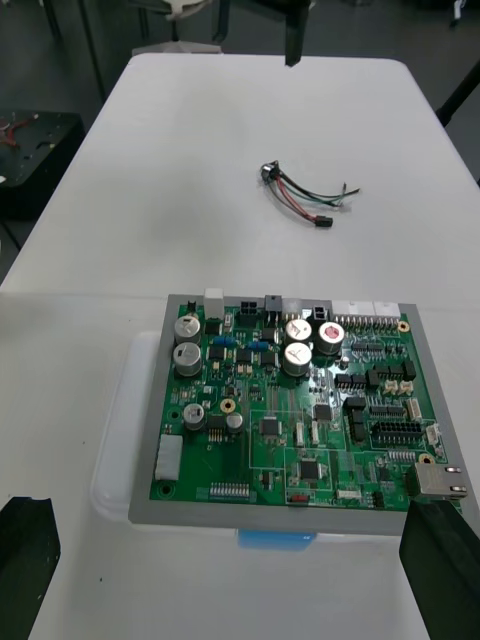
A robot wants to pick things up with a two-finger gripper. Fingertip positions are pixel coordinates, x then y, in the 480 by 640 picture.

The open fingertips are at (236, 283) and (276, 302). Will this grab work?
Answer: No

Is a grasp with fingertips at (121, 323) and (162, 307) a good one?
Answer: No

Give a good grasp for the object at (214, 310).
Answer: [[190, 309], [238, 309]]

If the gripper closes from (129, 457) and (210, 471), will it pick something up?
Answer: Yes

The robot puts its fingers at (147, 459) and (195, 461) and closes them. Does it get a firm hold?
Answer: Yes

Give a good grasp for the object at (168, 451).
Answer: [[142, 457], [201, 460]]

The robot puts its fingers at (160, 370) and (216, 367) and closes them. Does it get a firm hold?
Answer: Yes

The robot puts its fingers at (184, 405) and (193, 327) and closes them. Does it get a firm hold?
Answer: No

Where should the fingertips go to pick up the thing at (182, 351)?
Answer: [[158, 368], [216, 358]]

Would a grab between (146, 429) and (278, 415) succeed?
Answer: No

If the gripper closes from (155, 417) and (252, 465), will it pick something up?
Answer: No

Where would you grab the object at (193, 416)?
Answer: [[200, 392], [227, 456]]

